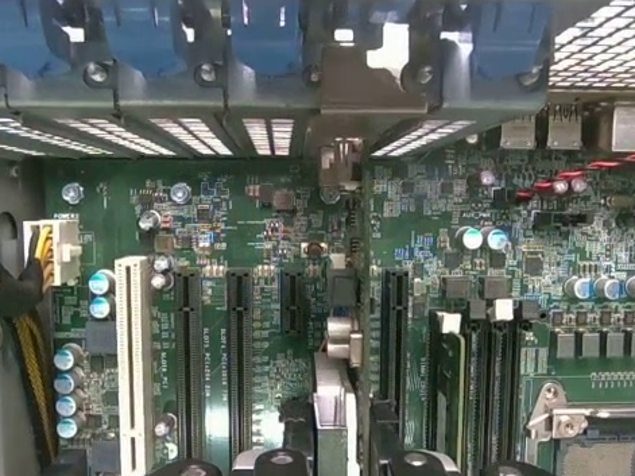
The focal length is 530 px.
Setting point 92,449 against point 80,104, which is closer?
point 80,104

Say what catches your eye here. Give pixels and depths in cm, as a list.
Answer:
- gpu (335, 425): 13.1 cm
- green motherboard (631, 283): 21.7 cm

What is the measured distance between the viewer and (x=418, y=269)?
215mm

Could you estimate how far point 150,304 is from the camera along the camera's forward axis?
0.675 ft

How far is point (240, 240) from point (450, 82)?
0.125 meters

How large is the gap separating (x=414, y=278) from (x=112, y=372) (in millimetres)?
127

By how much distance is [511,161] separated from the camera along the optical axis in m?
0.214

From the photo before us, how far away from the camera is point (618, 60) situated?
0.469ft

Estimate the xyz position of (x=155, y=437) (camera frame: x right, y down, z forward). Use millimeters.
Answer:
(-64, 79, 207)

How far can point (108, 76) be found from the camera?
0.097m

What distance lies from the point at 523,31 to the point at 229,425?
0.179m

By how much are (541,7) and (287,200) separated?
13.5 cm

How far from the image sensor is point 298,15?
8.6 cm

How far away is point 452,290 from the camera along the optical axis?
0.695 feet

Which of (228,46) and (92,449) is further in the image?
(92,449)

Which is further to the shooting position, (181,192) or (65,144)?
(181,192)

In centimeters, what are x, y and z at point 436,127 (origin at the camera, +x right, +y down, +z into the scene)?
(2.8, -2.6, 12.5)

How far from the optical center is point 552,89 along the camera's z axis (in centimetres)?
17.7
